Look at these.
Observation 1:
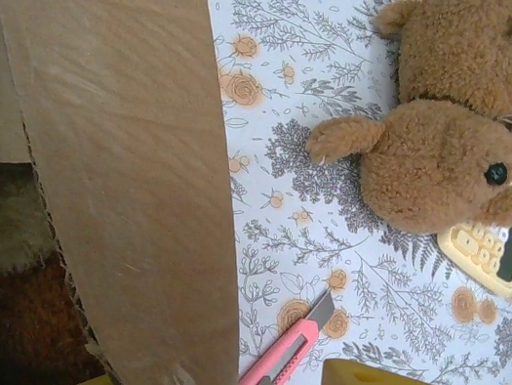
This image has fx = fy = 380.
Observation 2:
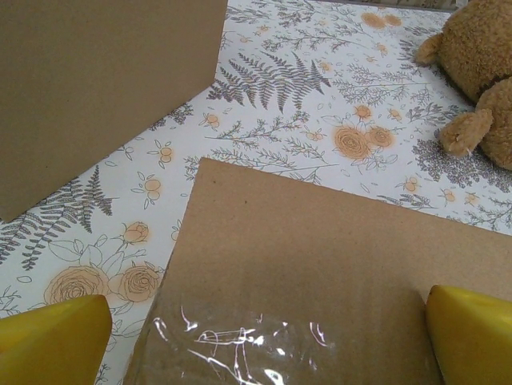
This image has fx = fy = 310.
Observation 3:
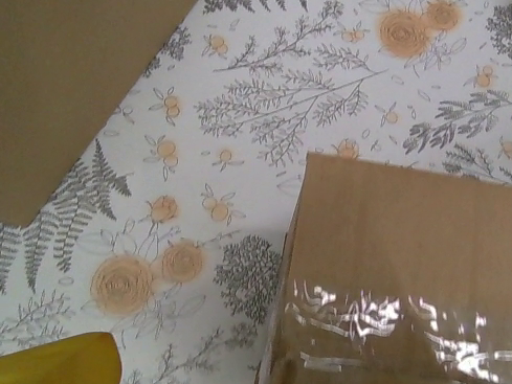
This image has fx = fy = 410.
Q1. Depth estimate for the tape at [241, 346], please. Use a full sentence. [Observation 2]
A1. The scene depth at the tape at [241, 346] is 8.2 cm.

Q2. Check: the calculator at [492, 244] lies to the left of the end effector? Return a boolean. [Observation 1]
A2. False

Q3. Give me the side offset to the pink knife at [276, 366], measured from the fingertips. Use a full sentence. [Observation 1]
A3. Taken left-right from the claw, the pink knife at [276, 366] is located 2.8 cm to the right.

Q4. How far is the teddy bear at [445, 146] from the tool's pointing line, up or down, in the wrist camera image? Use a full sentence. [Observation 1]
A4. According to the wrist camera, the teddy bear at [445, 146] sits relative to the claw's center line at 1.0 cm up.

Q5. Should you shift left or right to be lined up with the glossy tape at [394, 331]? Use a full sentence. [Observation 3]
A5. The side of the gripper that the glossy tape at [394, 331] is on is the right.

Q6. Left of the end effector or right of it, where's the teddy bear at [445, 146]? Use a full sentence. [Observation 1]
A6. To line up with the teddy bear at [445, 146], the gripper must shift right.

